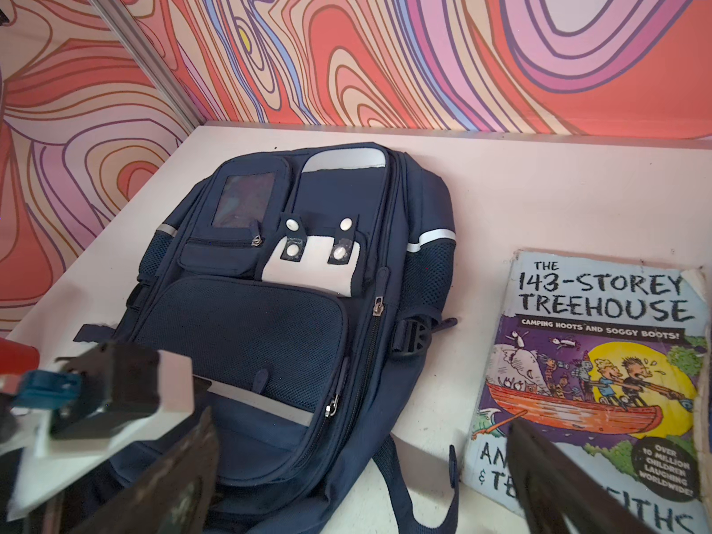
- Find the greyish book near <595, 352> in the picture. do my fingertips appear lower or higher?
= Lower.
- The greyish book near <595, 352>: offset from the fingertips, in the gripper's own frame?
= Right by 7.1 in, then down by 3.0 in, then forward by 4.9 in.
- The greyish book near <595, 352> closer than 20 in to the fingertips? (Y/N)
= Y.
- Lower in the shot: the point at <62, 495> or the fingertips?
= The point at <62, 495>.
